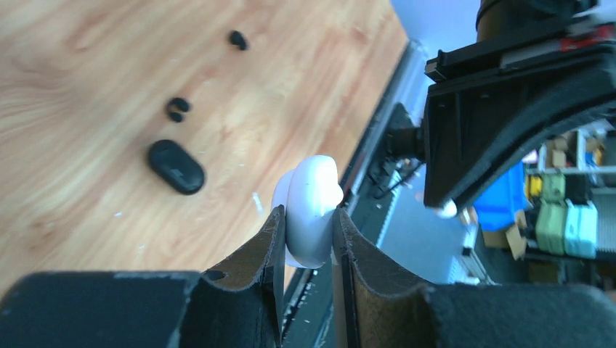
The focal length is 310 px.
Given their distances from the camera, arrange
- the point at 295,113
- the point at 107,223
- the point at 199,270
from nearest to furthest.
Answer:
the point at 107,223 < the point at 199,270 < the point at 295,113

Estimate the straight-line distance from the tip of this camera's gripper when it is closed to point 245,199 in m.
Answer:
0.265

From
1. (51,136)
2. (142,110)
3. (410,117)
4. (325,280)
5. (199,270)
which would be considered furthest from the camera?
(410,117)

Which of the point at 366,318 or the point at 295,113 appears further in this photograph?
the point at 295,113

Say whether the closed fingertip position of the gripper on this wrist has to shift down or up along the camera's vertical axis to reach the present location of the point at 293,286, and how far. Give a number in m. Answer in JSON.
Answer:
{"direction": "down", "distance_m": 0.141}

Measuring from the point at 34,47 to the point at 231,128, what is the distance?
0.627ft

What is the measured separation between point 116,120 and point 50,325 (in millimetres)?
324

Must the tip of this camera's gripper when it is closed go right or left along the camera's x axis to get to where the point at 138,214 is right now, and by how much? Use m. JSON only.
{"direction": "left", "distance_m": 0.174}

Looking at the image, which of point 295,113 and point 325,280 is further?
point 325,280

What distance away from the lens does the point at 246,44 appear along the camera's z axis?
40.0 centimetres

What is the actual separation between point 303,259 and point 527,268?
5191mm

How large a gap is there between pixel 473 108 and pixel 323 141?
314 millimetres

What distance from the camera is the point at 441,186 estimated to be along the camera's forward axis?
215 millimetres

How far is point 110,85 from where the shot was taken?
0.298 meters

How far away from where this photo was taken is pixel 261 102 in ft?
1.394

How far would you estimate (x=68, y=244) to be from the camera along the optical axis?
0.271 m

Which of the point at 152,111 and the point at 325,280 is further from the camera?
the point at 325,280

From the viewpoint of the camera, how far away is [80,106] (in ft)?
0.924

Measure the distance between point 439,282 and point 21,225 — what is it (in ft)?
2.637

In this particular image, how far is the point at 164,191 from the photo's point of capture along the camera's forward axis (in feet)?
1.083

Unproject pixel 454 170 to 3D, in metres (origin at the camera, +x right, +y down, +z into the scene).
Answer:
(0.094, -0.005, 0.210)

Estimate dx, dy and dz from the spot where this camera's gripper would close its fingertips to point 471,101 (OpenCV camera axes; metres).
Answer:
(0.107, -0.068, 0.059)

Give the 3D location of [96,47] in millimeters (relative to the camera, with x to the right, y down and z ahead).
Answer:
(-204, -122, 291)

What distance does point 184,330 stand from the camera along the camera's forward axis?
33 mm

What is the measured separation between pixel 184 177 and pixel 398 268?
0.289 meters

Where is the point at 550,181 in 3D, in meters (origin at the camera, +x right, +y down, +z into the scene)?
(2.999, 0.058, 3.928)

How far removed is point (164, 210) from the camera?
1.081ft
